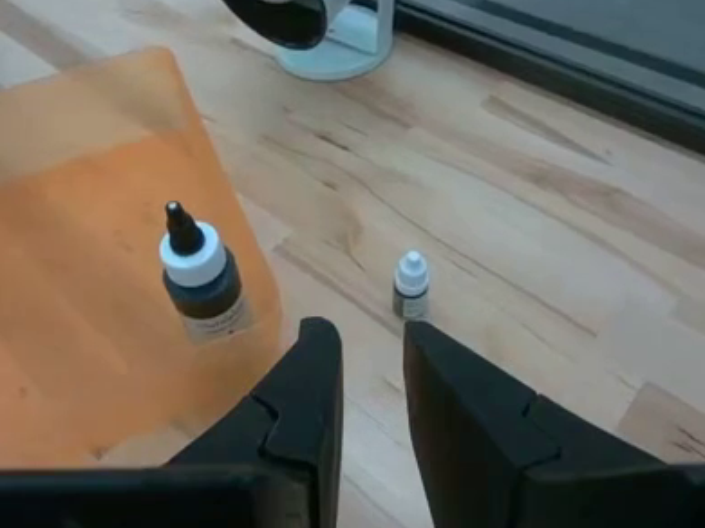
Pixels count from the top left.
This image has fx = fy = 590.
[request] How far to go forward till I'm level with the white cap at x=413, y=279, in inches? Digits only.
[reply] 7.6
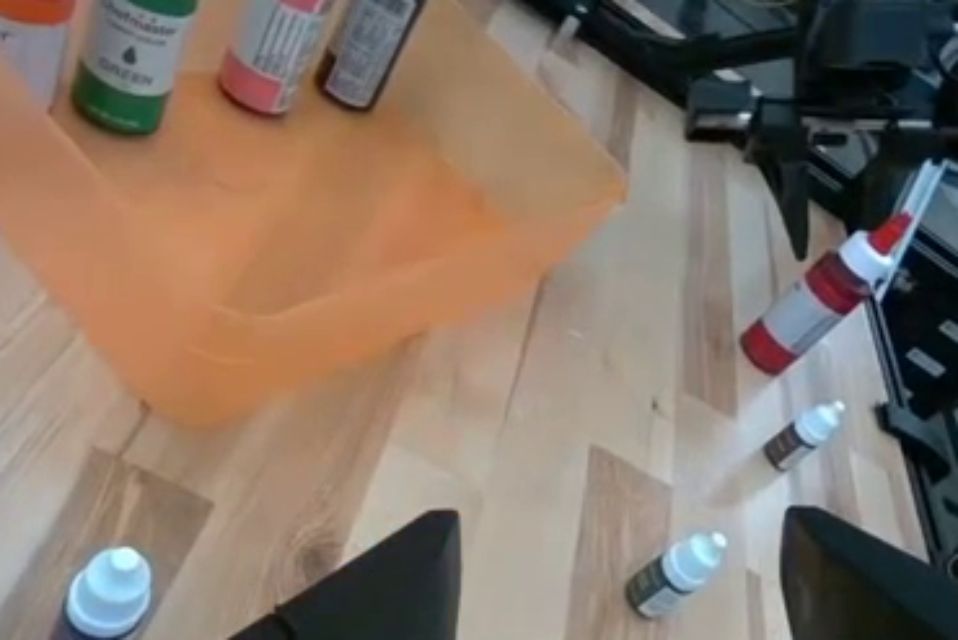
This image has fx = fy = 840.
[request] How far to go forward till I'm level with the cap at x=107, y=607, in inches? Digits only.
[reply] 2.9
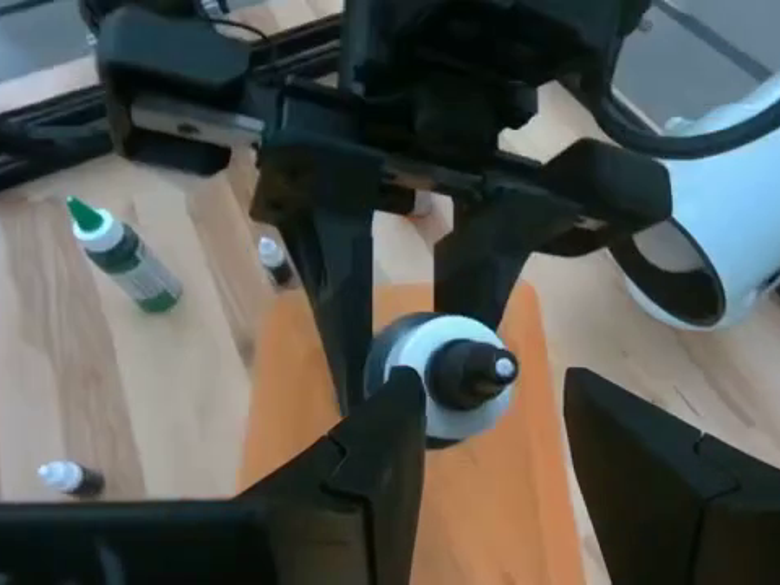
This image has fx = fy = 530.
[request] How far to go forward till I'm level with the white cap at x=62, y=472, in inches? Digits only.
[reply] 6.9
